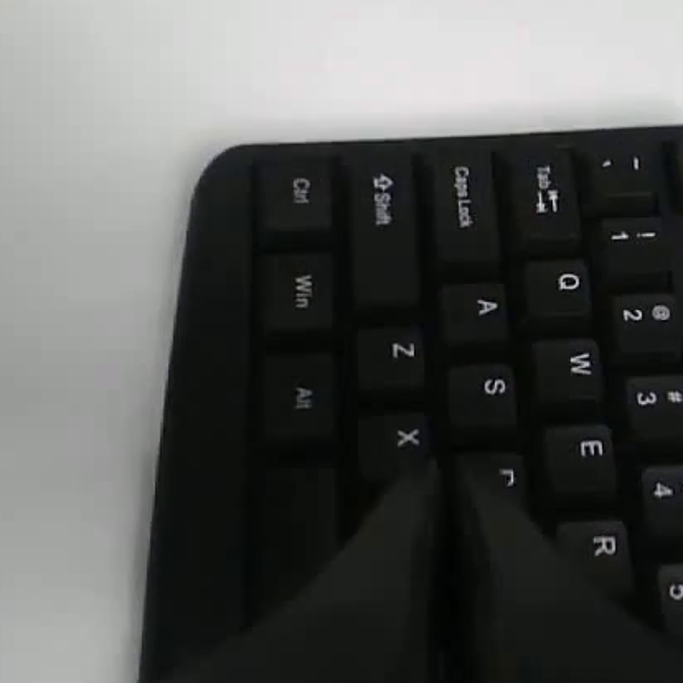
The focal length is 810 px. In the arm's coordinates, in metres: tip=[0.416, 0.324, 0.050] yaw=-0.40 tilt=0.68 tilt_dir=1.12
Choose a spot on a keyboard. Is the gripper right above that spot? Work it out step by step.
Keyboard: pixel (563, 314)
Going straight down, the gripper lands at: (423, 572)
Error right in the image ~ 0.028 m
Error up in the image ~ 0.054 m
Image right, in the arm's axes = (cos(yaw), sin(yaw)) = (cos(-0.40), sin(-0.40)) = (0.921, -0.389)
Image up, in the arm's axes = (-sin(yaw), cos(yaw)) = (0.389, 0.921)
Move = error right * image right + error up * image up = 0.028 * (0.921, -0.389) + 0.054 * (0.389, 0.921) = (0.047, 0.039) m
Goal = tip + move = (0.416, 0.324) + (0.047, 0.039) = (0.463, 0.363) m
Length of the move = sqrt(0.047**2 + 0.039**2) = 0.061 m
Lined up (within 0.02 m)? 0.061 >= 0.02, so no
